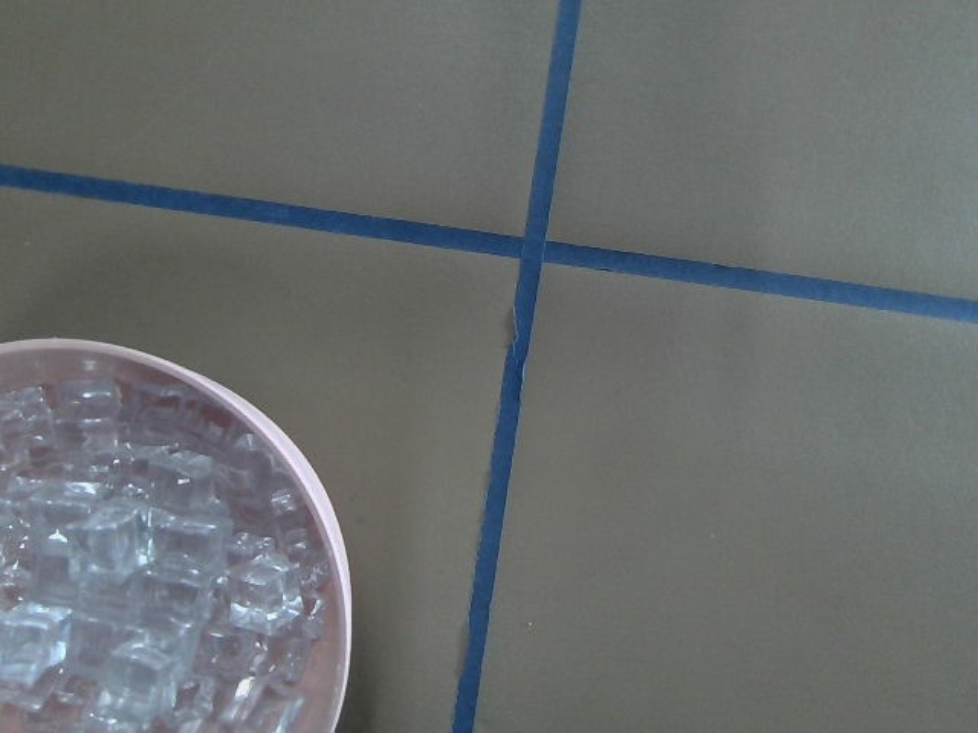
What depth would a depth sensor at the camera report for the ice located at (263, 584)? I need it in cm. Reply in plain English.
The estimated depth of the ice located at (263, 584) from the camera is 28.9 centimetres.
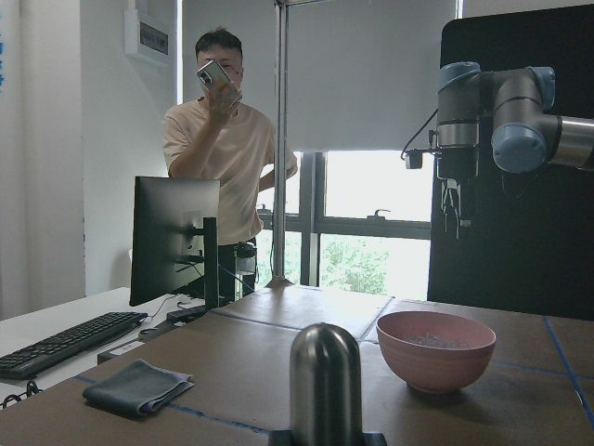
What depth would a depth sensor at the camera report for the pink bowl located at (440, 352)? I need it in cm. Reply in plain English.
The estimated depth of the pink bowl located at (440, 352) from the camera is 56.8 centimetres.
